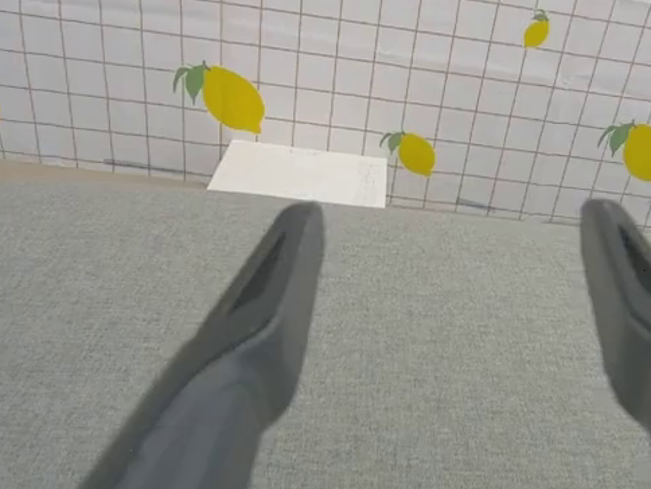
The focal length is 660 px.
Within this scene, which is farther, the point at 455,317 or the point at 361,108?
the point at 361,108

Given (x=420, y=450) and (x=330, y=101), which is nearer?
(x=420, y=450)

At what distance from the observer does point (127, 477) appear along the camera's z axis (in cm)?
6.8

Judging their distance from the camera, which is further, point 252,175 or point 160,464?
point 252,175

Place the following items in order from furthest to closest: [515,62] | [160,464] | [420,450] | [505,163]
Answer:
[505,163], [515,62], [420,450], [160,464]

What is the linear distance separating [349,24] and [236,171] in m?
0.23

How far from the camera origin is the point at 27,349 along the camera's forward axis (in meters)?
0.30

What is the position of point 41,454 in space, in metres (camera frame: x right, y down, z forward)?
(-0.100, 0.074, 0.257)

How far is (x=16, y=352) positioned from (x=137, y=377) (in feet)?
0.18

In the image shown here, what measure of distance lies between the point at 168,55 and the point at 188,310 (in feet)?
2.01

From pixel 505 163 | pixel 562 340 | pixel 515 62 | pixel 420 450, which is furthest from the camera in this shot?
pixel 505 163

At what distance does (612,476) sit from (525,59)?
66.7 cm

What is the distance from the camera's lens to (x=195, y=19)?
0.82m

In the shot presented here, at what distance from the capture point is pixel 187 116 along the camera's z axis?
901mm

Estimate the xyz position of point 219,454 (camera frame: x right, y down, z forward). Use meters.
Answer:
(-0.011, 0.022, 0.075)

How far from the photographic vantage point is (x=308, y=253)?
0.10 m

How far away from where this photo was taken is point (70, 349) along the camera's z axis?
300 millimetres

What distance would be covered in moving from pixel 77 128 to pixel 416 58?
1.533 ft

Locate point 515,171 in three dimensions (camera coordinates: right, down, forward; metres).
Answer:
(0.270, -0.105, 0.904)

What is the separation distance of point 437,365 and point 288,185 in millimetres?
565

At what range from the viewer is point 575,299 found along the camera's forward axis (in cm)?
34.1

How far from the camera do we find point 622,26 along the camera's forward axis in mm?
771

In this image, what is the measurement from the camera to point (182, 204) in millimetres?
414
